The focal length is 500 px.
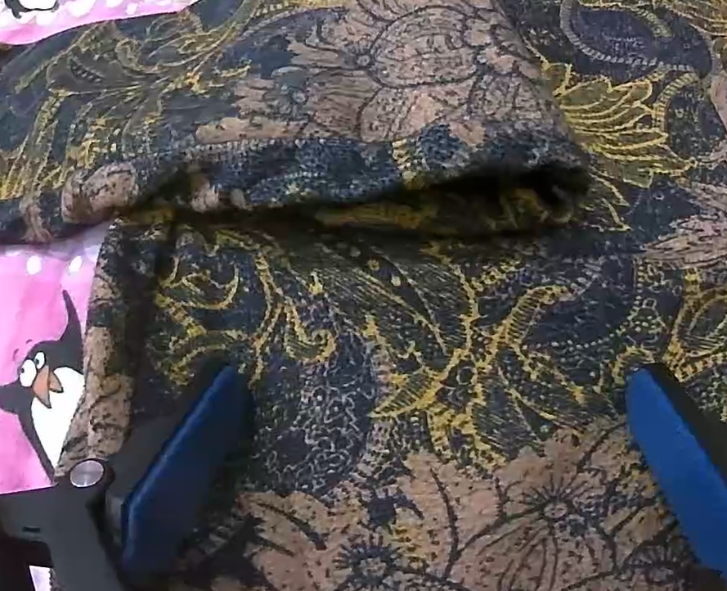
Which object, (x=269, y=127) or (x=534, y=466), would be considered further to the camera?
(x=269, y=127)

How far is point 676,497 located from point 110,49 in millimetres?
234

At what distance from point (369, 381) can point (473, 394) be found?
2.3 centimetres

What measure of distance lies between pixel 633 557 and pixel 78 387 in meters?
0.133

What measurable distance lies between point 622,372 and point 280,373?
0.253ft

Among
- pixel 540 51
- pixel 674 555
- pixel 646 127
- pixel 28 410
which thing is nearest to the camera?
pixel 674 555

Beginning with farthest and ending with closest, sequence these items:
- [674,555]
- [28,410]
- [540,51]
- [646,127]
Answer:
[540,51] > [646,127] > [28,410] > [674,555]

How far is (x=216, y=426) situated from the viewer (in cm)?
9.6

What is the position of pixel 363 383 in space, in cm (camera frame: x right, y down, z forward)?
(0.0, 1.9, 10.9)

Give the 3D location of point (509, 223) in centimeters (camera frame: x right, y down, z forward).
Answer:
(3.6, -1.8, 12.1)

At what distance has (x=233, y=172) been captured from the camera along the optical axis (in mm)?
118

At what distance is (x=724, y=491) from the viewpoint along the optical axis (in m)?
0.061

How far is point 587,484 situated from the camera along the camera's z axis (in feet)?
0.301

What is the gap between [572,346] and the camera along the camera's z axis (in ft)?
0.351

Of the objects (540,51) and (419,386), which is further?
(540,51)

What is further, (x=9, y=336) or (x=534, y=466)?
(x=9, y=336)

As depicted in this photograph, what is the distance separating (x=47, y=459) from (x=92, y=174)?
3.06 inches

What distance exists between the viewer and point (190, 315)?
0.121 m

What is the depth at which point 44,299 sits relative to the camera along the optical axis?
12.7 cm

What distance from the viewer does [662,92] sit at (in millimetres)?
138

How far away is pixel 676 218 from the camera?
11.8 cm

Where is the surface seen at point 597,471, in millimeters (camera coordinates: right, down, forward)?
(47, 38, 93)

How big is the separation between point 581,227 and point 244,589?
119 millimetres
